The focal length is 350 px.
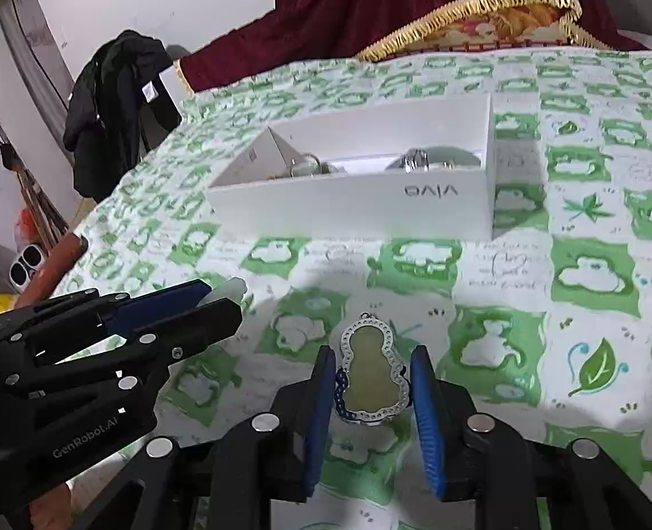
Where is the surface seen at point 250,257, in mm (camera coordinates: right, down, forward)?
(-51, -5, 234)

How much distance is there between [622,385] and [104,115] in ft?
3.99

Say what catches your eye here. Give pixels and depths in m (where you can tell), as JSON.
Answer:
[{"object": "pale stone", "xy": [229, 290]}, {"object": "white open box", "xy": [374, 203], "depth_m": 0.181}]

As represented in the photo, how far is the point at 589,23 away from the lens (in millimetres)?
280

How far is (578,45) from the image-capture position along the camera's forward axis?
0.31 meters

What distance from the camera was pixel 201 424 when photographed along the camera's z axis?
0.510 ft

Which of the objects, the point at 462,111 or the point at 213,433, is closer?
the point at 213,433

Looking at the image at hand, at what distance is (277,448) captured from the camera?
2.82 inches

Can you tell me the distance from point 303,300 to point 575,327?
5.34 inches

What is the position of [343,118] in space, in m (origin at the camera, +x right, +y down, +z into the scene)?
(0.011, -0.112, 0.250)

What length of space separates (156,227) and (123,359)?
0.844 feet

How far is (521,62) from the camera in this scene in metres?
0.31

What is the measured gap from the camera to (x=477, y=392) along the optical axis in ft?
0.39

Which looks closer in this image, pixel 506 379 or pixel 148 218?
pixel 506 379

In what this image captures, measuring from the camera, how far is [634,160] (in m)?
0.16

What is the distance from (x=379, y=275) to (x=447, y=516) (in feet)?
0.40

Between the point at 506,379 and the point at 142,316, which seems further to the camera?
the point at 142,316

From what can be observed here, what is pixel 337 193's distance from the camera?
0.611ft
